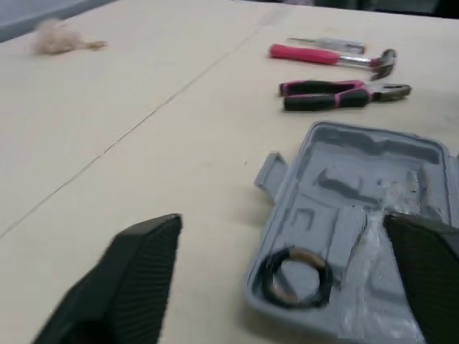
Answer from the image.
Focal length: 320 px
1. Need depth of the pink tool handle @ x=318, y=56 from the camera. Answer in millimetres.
~451 millimetres
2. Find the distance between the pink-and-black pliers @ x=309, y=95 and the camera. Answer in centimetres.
~36.0 centimetres
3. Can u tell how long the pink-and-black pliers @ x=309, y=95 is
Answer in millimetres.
~143 millimetres
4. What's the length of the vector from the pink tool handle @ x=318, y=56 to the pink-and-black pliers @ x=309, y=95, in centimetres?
~12.6 centimetres
